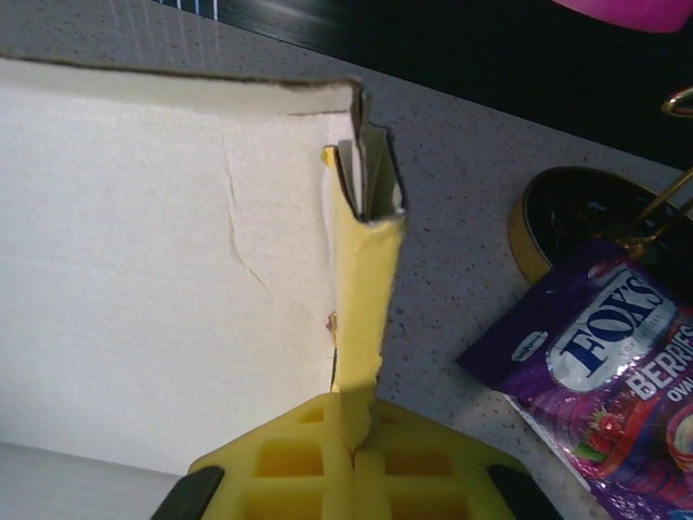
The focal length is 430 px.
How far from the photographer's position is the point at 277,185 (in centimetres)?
7.6

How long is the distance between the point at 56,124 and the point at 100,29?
0.365 meters

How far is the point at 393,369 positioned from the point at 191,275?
5.85 inches

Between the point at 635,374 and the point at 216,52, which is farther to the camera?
the point at 216,52

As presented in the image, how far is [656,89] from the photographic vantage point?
13.89 inches

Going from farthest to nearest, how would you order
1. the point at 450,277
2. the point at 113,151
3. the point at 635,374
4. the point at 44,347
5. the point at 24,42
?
the point at 24,42
the point at 450,277
the point at 635,374
the point at 44,347
the point at 113,151

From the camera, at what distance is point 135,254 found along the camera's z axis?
86 millimetres

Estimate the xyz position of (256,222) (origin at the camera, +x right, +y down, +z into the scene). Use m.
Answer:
(-0.017, -0.008, 0.080)

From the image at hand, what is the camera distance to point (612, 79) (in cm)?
35.6

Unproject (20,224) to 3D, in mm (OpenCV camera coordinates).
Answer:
(-66, -8, 84)

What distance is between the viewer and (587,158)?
37.5 centimetres

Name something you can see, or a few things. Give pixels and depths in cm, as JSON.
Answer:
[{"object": "purple packet", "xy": [606, 368], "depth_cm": 19.9}, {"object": "black tin", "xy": [567, 217], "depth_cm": 28.7}]

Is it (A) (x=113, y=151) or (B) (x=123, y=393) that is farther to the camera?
(B) (x=123, y=393)

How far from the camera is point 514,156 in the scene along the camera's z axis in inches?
14.00

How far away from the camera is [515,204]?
304 mm

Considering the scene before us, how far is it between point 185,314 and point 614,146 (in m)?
0.435

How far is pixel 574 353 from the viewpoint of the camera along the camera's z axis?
0.200m
